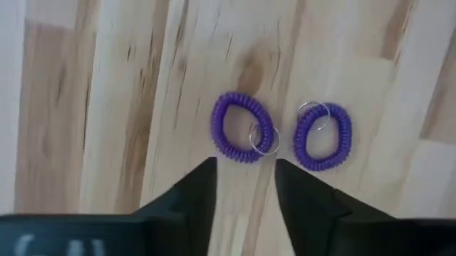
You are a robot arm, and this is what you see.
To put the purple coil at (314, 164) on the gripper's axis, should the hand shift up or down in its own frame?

Shift down.

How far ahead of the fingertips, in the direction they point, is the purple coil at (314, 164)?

Still 6.3 cm.

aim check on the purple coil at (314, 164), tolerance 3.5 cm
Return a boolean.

false

